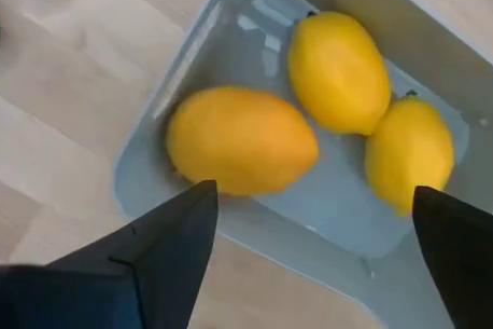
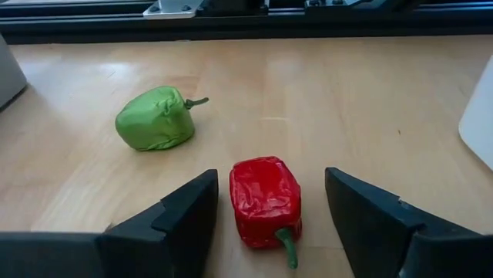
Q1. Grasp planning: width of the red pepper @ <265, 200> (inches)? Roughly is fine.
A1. 1in

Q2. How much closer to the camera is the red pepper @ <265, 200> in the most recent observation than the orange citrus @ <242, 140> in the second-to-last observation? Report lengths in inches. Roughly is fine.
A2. 3in

